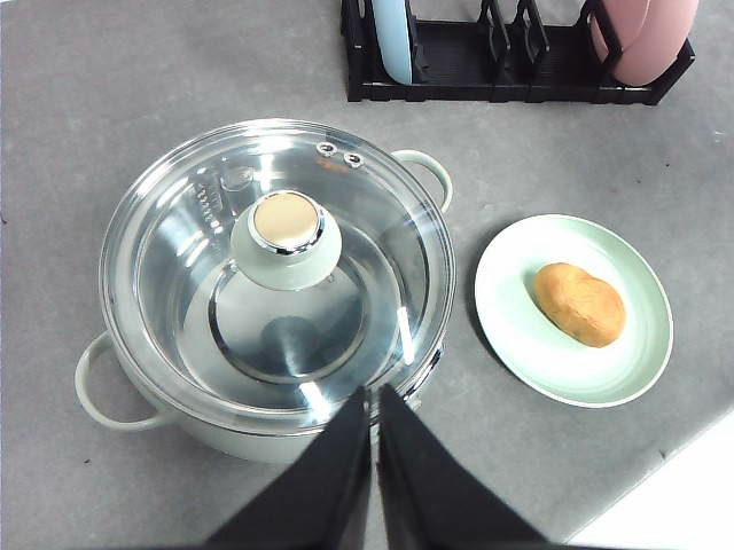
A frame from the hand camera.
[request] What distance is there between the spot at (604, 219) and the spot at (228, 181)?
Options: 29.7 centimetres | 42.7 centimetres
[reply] 42.7 centimetres
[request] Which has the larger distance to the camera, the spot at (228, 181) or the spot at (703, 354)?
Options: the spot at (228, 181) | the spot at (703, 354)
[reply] the spot at (703, 354)
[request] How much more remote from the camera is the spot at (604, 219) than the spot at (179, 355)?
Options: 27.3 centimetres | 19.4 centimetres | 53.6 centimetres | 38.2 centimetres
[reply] 19.4 centimetres
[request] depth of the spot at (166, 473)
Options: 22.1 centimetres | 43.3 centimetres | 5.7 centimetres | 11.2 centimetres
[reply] 43.3 centimetres
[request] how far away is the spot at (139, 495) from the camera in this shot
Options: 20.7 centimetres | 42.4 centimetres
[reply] 42.4 centimetres
